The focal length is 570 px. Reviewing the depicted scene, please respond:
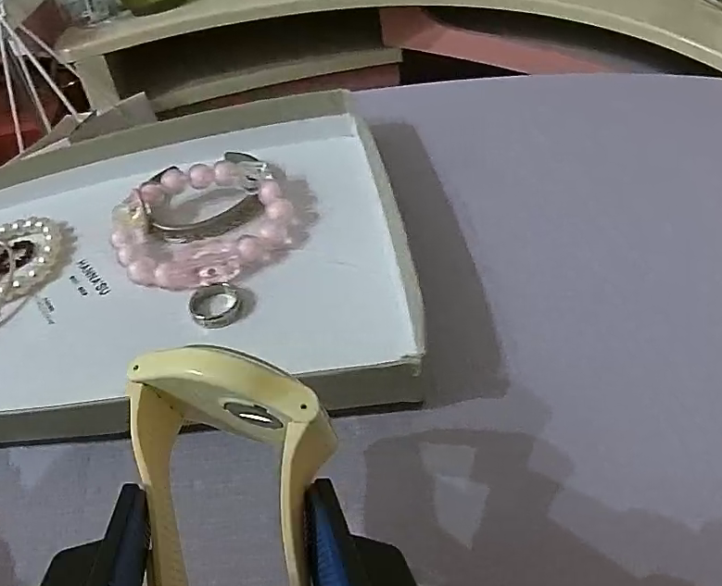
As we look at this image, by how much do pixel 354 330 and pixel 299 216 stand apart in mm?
76

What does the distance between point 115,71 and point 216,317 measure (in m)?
0.508

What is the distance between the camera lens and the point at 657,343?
206 mm

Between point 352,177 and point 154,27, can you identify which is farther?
point 154,27

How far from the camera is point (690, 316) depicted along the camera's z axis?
0.214 m

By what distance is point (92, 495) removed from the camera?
0.565 ft

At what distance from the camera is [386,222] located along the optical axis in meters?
0.256

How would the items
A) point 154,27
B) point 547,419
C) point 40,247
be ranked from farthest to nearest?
point 154,27 → point 40,247 → point 547,419

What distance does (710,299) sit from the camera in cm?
22.0

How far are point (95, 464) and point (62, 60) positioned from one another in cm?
55.7

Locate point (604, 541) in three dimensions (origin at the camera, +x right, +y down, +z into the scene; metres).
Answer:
(0.080, 0.072, 0.155)

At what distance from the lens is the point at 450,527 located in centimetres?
16.2

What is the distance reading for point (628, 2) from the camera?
55.0cm

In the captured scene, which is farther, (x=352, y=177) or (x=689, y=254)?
(x=352, y=177)

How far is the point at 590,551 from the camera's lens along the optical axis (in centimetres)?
15.3

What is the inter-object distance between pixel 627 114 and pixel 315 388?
0.282 metres

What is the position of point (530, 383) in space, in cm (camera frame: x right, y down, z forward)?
(6.2, 3.0, 19.7)

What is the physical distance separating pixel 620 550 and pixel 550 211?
0.521ft

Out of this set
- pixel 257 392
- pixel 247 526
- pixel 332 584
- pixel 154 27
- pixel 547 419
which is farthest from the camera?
pixel 154 27

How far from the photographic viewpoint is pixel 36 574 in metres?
0.151

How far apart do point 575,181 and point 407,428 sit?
16.7 cm

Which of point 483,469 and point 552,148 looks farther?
point 552,148

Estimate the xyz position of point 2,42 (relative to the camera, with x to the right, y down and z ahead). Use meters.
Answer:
(-0.370, -0.292, 0.494)
